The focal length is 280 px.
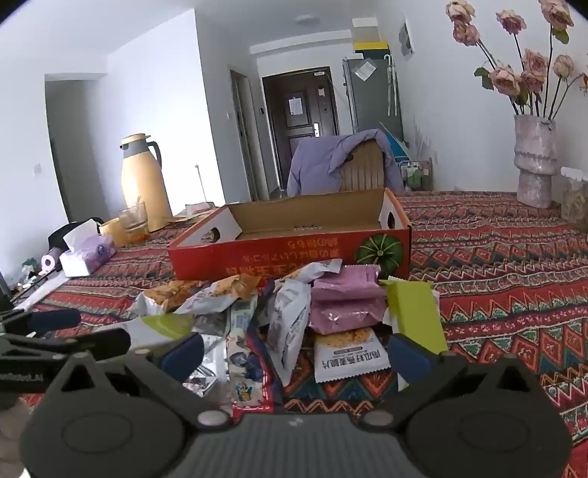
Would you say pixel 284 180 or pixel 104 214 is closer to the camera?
pixel 104 214

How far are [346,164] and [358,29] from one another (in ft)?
10.160

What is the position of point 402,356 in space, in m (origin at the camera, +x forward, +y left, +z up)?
(0.101, -0.044, -0.046)

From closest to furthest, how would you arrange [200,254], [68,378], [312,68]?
[68,378], [200,254], [312,68]

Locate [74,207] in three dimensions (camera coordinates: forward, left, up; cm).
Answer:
(338.5, 337.2, 59.1)

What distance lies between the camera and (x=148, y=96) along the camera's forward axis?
267.9cm

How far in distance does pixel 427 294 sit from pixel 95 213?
14.262 feet

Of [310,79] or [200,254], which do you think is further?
[310,79]

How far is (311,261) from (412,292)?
0.466ft

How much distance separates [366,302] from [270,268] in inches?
5.84

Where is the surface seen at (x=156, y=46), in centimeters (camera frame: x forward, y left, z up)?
(243.5, 158.5, 229.8)

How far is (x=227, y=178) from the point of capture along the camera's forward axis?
3127 millimetres

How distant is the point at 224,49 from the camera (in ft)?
10.091

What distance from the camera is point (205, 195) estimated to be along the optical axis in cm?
302.5

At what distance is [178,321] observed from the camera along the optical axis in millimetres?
277

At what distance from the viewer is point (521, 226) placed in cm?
43.6

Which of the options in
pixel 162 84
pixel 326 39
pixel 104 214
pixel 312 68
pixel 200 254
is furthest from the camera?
pixel 312 68

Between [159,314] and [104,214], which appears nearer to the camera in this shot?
[159,314]

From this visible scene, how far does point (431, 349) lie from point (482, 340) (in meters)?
0.079

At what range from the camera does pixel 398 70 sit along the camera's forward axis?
2417 millimetres

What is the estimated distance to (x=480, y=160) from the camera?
109.7 cm

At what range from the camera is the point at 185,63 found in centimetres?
250.1

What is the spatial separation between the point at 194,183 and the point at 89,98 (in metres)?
2.172
